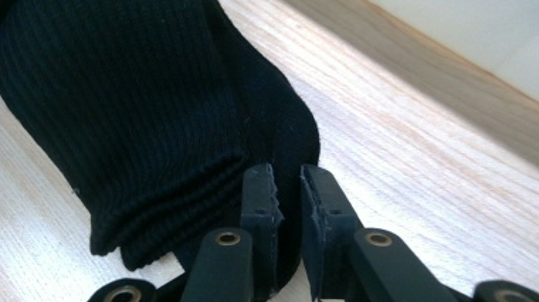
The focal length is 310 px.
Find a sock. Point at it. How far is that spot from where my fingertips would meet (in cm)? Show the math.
Where the fingertips would meet: at (283, 187), depth ≈ 11.2 cm
Sock: at (152, 102), depth ≈ 10.4 cm
Forward = object depth − fingertip depth = 10.4 − 11.2 = -0.8 cm
Right of the fingertips ≈ -4.5 cm
Down from the fingertips ≈ -2.9 cm
Total distance = √(forward² + right² + down²) = √((-0.8)² + (-4.5)² + (-2.9)²) = 5.4 cm
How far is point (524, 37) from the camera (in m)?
0.106
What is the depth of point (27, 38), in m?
0.088
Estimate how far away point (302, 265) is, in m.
0.122
